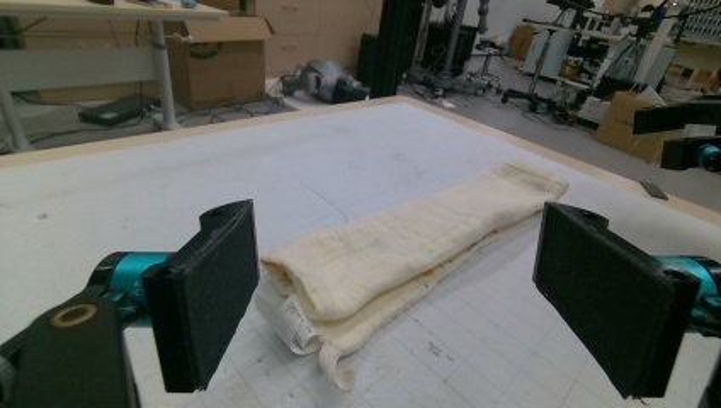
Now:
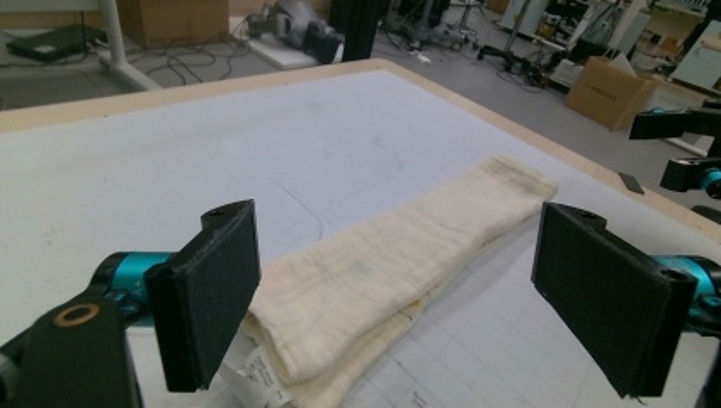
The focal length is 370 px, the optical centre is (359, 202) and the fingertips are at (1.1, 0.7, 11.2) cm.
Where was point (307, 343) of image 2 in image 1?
[332, 294]
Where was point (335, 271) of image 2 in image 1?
[358, 245]
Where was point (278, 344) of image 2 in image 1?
[307, 288]
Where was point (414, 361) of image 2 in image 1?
[429, 319]
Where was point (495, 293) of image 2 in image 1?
[508, 271]
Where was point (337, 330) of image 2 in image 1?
[359, 286]
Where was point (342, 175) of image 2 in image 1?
[365, 182]
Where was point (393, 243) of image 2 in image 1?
[410, 226]
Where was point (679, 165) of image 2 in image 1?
[675, 145]
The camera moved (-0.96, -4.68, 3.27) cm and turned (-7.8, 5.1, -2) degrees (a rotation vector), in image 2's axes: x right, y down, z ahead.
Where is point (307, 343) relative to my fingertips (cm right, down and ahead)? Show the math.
Same point in image 1: (332, 294)
Lens distortion: small
Without the rotation = (332, 294) rotated by (7.8, -5.1, 2) degrees = (297, 241)
Shift in y = 241 − 343 = -102 px
Pixels from centre = 241 − 202 = 39 px
Depth = (focal length × move down − pixels from centre × move ahead) / shift = (370 × (-4.68) − 39 × 3.27) / (-102) = (-1731.6 − 127.53) / (-102) = -1859.13 / (-102) = 18.2 cm
Right of the camera = (x − centre x) × depth / focal length = (307 − 359) × 18.2 / 370 = -2.6 cm
Down from the camera = (y − centre y) × depth / focal length = (343 − 202) × 18.2 / 370 = 6.9 cm
Offset = (right, down, depth) − fingertips = (-2.6, 6.9, 18.2) − (1.1, 0.7, 11.2) = (-3.7, 6.2, 7.0) cm
Would closing now pinch that exact spot? no
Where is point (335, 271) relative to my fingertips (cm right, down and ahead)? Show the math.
Same point in image 1: (358, 245)
Lens distortion: small
Without the rotation = (358, 245) rotated by (7.8, -5.1, 2) degrees = (324, 194)
Shift in y = 194 − 271 = -77 px
Pixels from centre = 194 − 202 = -8 px
Depth = (focal length × move down − pixels from centre × move ahead) / shift = (370 × (-4.68) − (-8) × 3.27) / (-77) = (-1731.6 − (-26.16)) / (-77) = -1705.44 / (-77) = 22.1 cm
Right of the camera = (x − centre x) × depth / focal length = (335 − 359) × 22.1 / 370 = -1.4 cm
Down from the camera = (y − centre y) × depth / focal length = (271 − 202) × 22.1 / 370 = 4.1 cm
Offset = (right, down, depth) − fingertips = (-1.4, 4.1, 22.1) − (1.1, 0.7, 11.2) = (-2.5, 3.4, 10.9) cm
Would closing now pinch that exact spot? no
